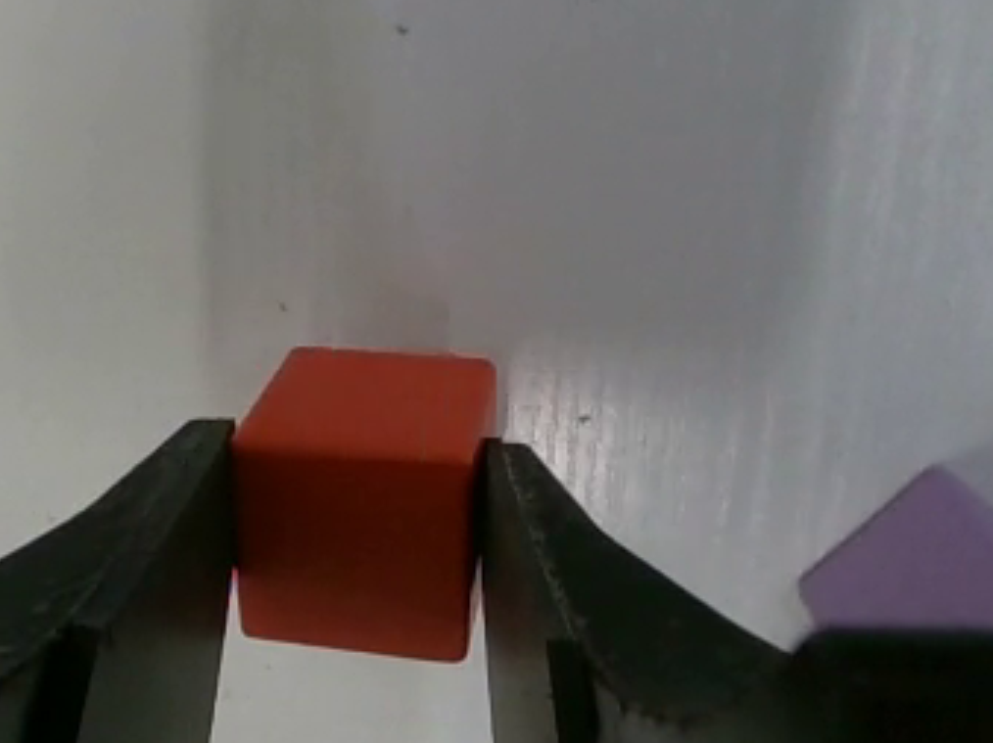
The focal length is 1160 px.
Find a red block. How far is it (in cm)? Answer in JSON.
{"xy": [368, 500], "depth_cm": 13.6}
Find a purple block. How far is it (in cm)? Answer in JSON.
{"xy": [947, 559], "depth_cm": 16.2}
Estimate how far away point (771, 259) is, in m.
0.164
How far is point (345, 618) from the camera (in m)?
0.144
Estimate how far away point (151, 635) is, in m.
0.097
